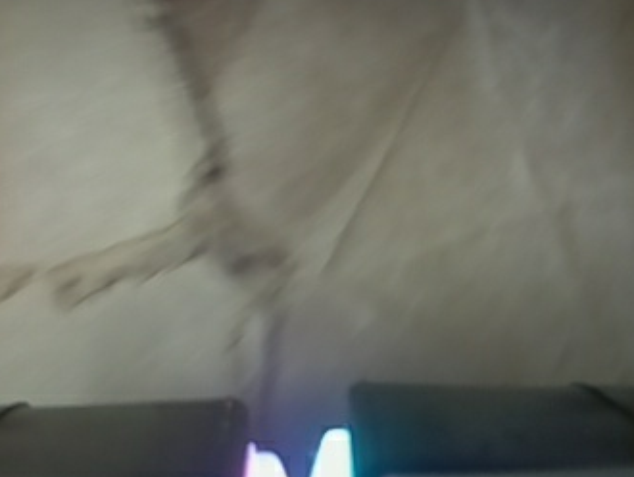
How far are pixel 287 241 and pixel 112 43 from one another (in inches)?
1.70

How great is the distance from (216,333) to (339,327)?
19mm

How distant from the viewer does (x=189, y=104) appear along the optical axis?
9.8 centimetres

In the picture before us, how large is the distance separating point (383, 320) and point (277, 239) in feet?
0.068

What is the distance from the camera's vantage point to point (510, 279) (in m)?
0.102

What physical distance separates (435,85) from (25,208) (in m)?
0.069

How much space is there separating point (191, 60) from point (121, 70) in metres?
0.014

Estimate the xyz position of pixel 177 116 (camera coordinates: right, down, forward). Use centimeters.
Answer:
(-2.2, -2.0, 10.0)

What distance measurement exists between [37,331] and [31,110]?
0.036 metres

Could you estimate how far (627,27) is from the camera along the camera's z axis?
0.318ft

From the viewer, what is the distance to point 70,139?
9.9cm

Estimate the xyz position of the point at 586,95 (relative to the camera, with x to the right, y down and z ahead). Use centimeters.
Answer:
(4.2, -2.2, 10.0)

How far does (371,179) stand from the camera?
0.331 feet

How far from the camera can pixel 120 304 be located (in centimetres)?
9.8

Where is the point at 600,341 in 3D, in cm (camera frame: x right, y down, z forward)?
(4.5, 1.6, 10.2)

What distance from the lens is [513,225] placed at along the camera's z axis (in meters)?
0.102

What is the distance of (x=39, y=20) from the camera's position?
0.100 m

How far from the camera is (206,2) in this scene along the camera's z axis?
93 mm
